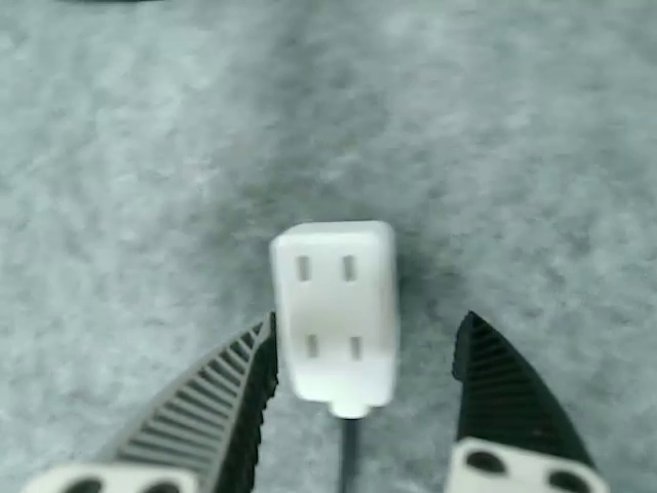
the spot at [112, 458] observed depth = 0.078 meters
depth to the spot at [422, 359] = 0.137 meters
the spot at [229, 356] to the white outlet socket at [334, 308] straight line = 0.029 meters
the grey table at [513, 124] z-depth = 0.125 meters
